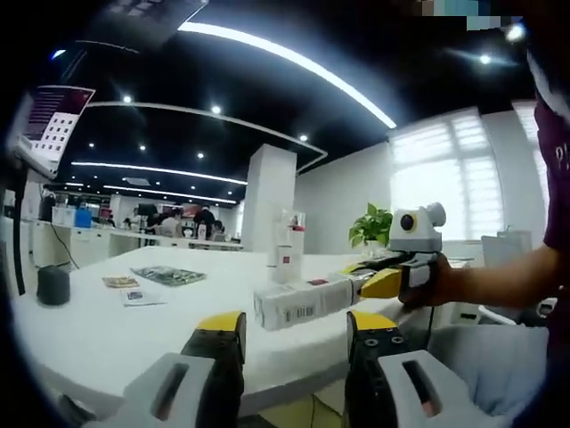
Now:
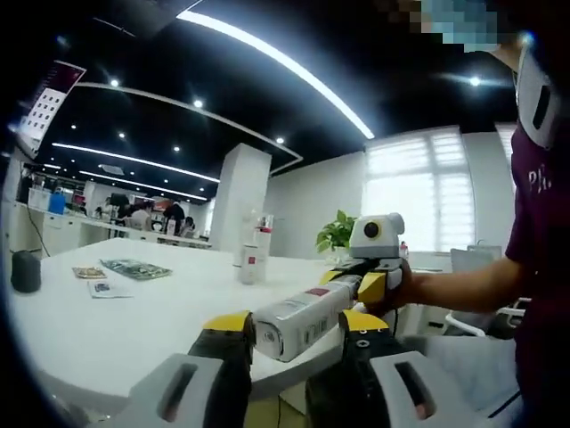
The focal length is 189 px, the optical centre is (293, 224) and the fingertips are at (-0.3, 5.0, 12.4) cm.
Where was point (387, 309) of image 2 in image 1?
[419, 307]
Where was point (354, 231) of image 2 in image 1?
[393, 224]
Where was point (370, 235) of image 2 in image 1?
[407, 228]
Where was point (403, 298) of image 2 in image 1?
[440, 296]
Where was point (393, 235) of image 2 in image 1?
[428, 227]
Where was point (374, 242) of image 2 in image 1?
[411, 235]
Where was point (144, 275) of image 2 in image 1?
[178, 281]
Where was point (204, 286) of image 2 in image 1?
[239, 288]
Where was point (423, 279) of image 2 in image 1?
[463, 274]
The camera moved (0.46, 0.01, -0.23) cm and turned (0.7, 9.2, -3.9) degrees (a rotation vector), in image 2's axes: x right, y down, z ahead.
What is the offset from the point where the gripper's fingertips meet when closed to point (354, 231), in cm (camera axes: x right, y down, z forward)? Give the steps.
Same point in image 1: (393, 224)
Lens distortion: small
Without the rotation = (393, 224) rotated by (-0.7, -9.2, 3.9) degrees = (357, 232)
Disparity in x = 357 - 354 = 3 px, too small to triangulate
Estimated depth ≈ 26.8 cm
Right of the camera ≈ 9.1 cm
Down from the camera ≈ 1.0 cm
From the fingertips = (right, down, depth) - fingertips = (9.1, 1.0, 26.8) - (-0.3, 5.0, 12.4) = (9.4, -4.0, 14.4) cm
Would closing now pinch that exact spot? no
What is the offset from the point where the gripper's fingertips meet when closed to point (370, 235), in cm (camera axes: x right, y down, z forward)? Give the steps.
Same point in image 1: (407, 228)
Lens distortion: too large to triangulate
Estimated depth ≈ 24.8 cm
Right of the camera ≈ 10.9 cm
Down from the camera ≈ 1.5 cm
From the fingertips = (right, down, depth) - fingertips = (10.9, 1.5, 24.8) - (-0.3, 5.0, 12.4) = (11.2, -3.5, 12.4) cm
Would closing now pinch that exact spot? no
